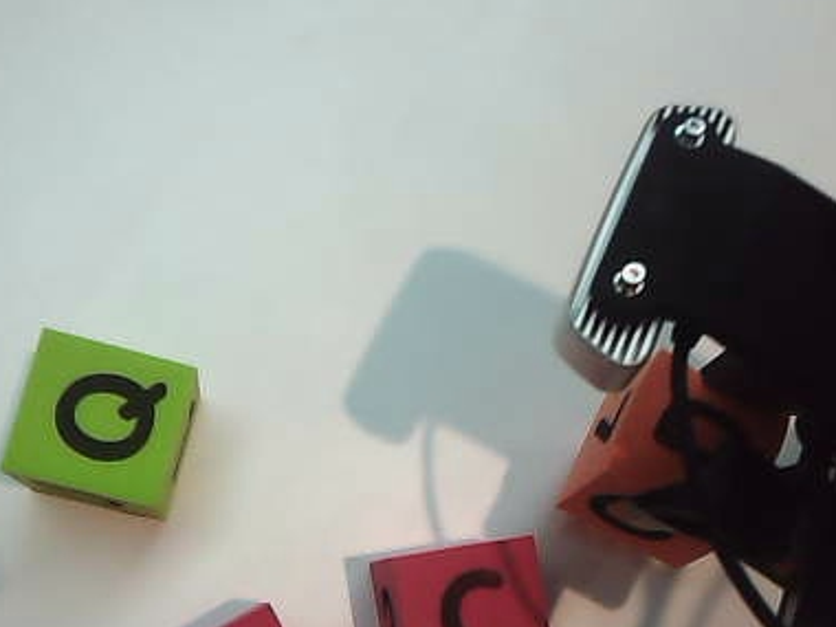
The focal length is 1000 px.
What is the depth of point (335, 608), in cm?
38.1
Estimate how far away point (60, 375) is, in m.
0.328
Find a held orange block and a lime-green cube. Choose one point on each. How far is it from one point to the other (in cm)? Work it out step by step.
Held orange block: pixel (643, 480), depth: about 32.3 cm
Lime-green cube: pixel (100, 421), depth: about 32.8 cm
Gap in the image plane: about 17.8 cm
Depth gap = 32.8 - 32.3 = 0.5 cm
Distance = sqrt(gap in the image plane^2 + depth gap^2) = sqrt(17.8^2 + 0.5^2) = 17.8 cm
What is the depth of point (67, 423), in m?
0.327
